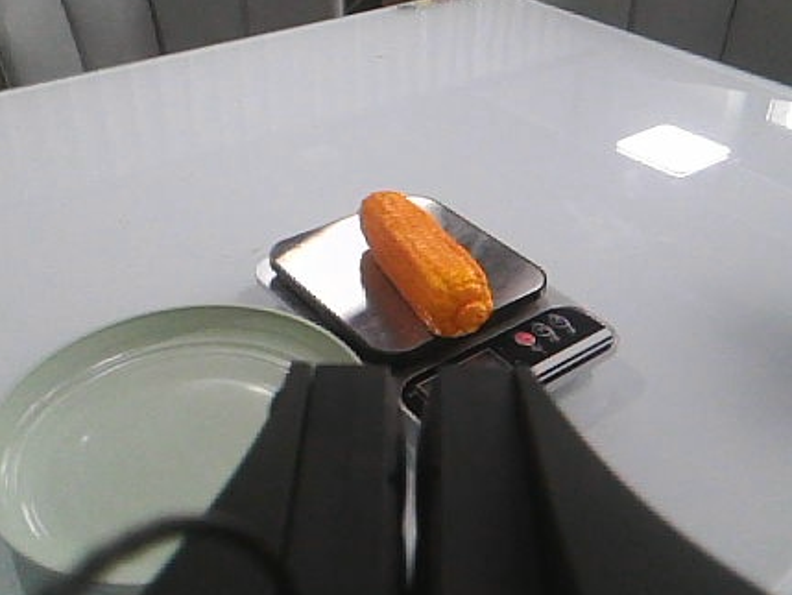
the corn at pixel x=434, y=272 grasp width	43 millimeters
the scale at pixel x=324, y=272 camera depth	565 millimeters
depth to the corn at pixel x=434, y=272	505 millimeters
